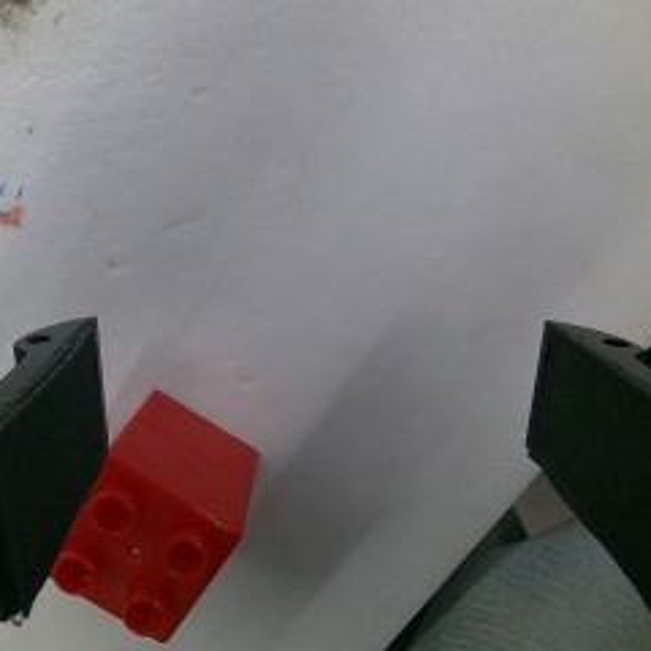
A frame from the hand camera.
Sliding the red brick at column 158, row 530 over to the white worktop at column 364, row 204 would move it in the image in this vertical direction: up.
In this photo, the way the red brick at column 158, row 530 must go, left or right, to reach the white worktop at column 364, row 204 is right.
